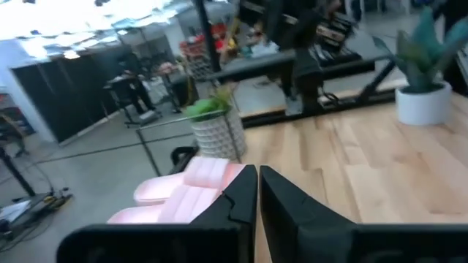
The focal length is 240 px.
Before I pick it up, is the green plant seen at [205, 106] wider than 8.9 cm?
No

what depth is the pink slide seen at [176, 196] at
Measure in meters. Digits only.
0.368

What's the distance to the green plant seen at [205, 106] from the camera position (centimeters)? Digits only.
60.8

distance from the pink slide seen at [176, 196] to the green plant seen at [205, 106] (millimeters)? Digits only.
293

